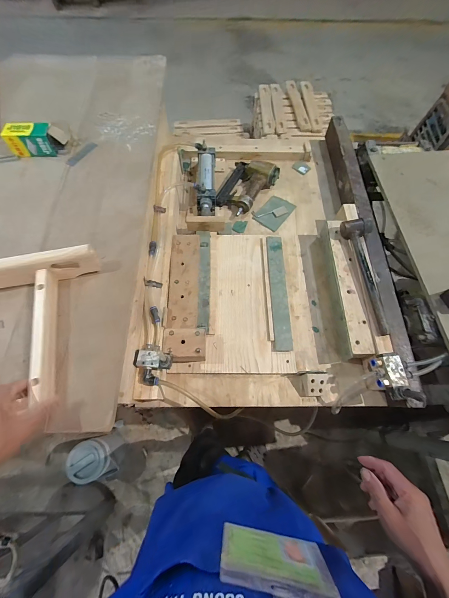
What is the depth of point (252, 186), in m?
0.844
